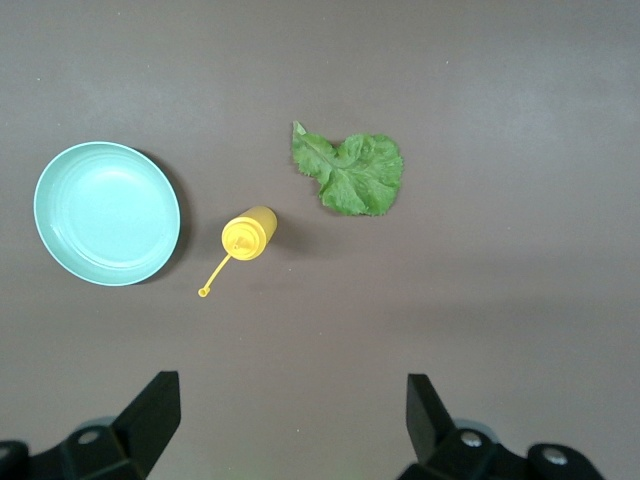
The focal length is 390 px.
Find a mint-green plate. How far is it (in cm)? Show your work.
Position in the image: (105, 205)
Endpoints: (34, 214), (179, 214)
Size in pixels = 179 - 34 = 145 px
Physical size ~ 19.8 cm
Distance from the camera = focal length * physical size / size in pixels = 390 * 19.8 / 145 = 53.3 cm
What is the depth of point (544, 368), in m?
0.597
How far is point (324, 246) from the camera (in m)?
0.559
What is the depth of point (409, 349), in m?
0.591
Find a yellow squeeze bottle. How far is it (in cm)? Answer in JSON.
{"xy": [247, 234], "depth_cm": 40.0}
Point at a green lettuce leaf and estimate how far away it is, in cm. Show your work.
Position in the image: (358, 174)
Endpoints: (297, 164), (399, 180)
Size in pixels = sqrt((399 - 297)**2 + (180 - 164)**2) = 103 px
Physical size ~ 14.2 cm
Distance from the camera = focal length * physical size / size in pixels = 390 * 14.2 / 103 = 53.8 cm
